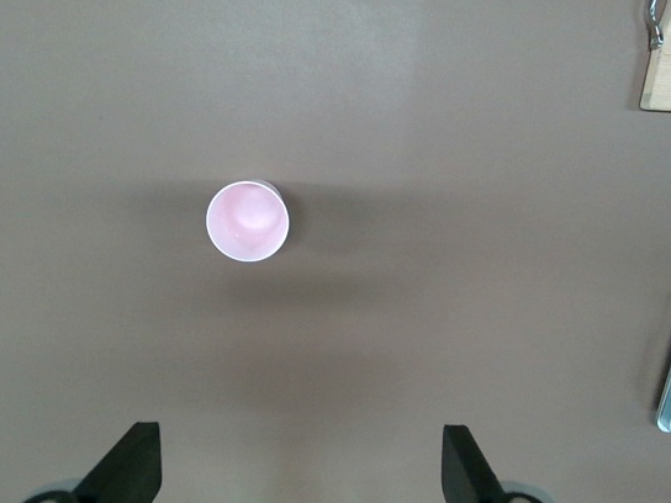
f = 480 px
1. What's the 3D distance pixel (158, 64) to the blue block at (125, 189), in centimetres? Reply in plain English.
I can't answer that: there isn't a blue block in the photo.
